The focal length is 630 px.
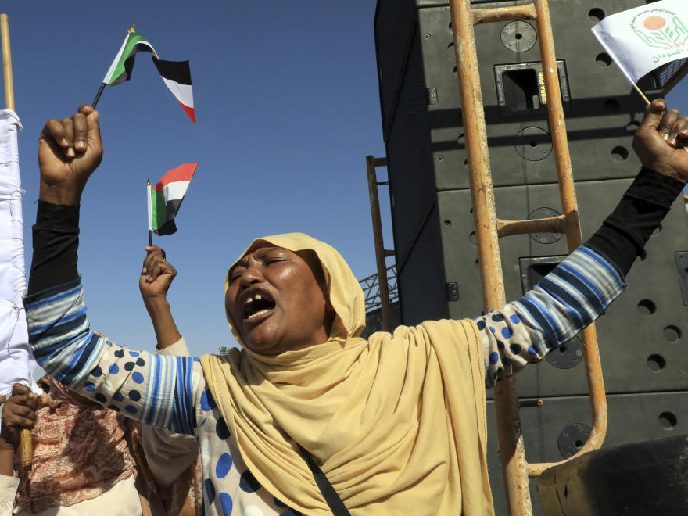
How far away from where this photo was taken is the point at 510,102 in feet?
9.10

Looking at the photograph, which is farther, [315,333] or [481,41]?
[481,41]

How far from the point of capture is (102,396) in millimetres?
1579

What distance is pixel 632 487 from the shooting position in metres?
1.19

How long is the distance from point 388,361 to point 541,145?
4.93 feet

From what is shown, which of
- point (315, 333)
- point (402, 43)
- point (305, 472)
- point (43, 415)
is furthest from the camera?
point (402, 43)

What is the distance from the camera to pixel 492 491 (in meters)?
2.48

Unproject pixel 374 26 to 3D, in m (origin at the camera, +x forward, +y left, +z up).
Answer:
(4.33, -0.21, 1.60)

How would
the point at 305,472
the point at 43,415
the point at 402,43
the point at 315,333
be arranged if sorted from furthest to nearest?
the point at 402,43, the point at 43,415, the point at 315,333, the point at 305,472

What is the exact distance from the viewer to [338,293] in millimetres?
1772

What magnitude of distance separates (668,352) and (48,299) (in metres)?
2.23

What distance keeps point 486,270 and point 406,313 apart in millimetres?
2236

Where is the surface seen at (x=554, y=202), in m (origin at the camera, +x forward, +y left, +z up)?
(2.65, -0.89, 0.23)

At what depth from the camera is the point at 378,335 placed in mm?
1791

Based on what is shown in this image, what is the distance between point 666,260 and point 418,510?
5.56 feet

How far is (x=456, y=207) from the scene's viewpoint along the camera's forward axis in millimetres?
2683

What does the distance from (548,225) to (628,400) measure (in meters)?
0.92

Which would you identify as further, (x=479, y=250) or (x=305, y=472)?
(x=479, y=250)

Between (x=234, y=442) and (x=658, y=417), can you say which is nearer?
(x=234, y=442)

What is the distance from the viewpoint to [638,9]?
2.06 meters

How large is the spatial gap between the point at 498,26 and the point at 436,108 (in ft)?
1.62

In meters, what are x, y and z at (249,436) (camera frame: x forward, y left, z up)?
(1.55, 0.23, -0.44)

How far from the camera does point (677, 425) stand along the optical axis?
2394mm
